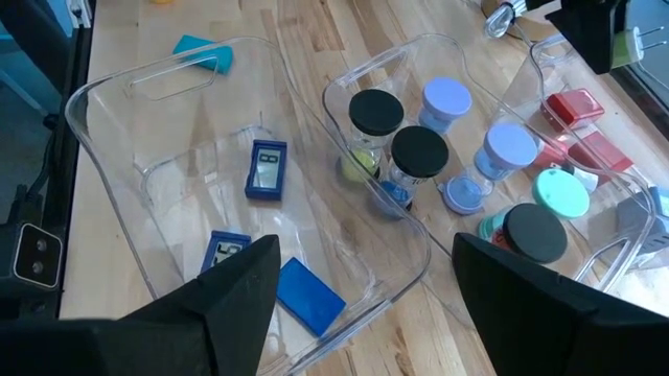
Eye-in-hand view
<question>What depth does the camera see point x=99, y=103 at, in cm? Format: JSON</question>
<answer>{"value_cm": 26.5}</answer>
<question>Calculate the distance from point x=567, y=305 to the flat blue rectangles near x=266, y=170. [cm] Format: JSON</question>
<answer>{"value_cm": 30.5}</answer>
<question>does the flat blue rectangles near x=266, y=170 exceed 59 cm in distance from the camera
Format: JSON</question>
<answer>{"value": false}</answer>
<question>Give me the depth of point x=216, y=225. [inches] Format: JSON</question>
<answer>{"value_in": 12.7}</answer>
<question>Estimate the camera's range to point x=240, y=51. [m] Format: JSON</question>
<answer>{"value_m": 0.434}</answer>
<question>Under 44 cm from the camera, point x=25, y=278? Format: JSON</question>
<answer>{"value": true}</answer>
